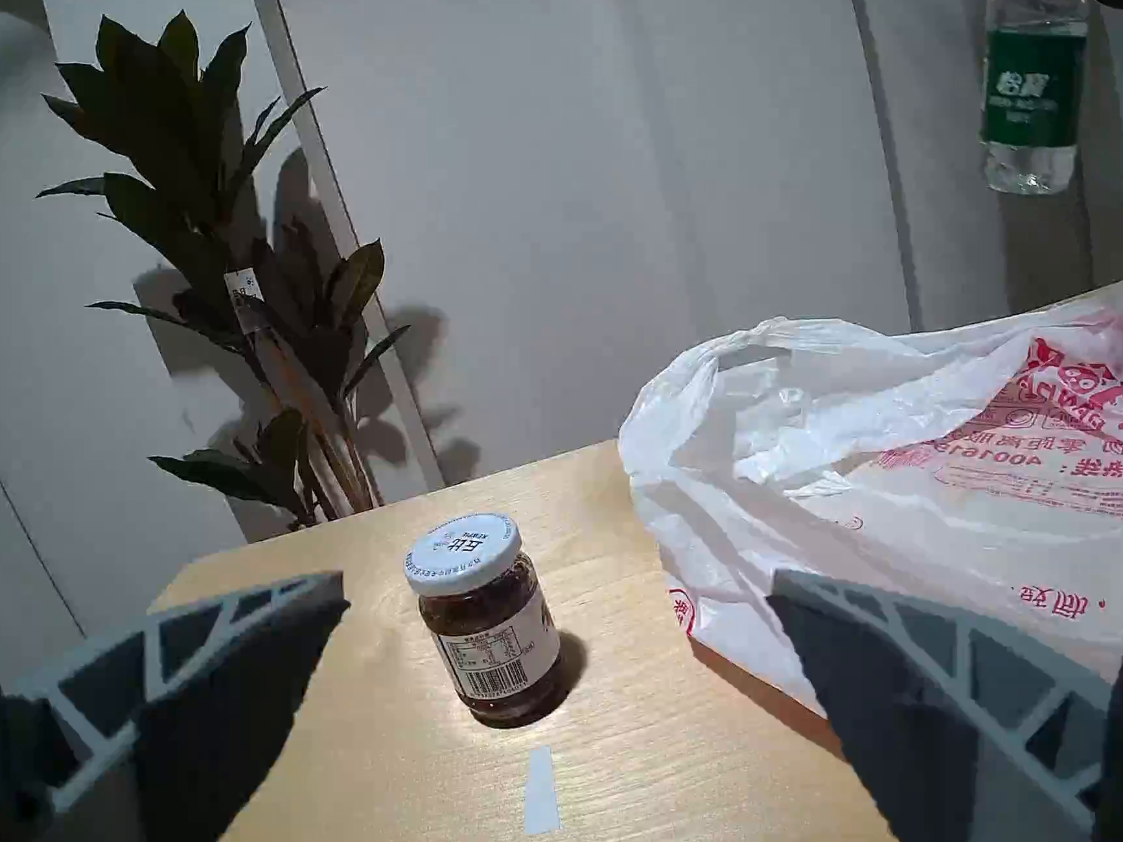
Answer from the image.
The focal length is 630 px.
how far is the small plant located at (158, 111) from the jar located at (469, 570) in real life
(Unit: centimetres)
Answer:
The distance is about 117.8 centimetres.
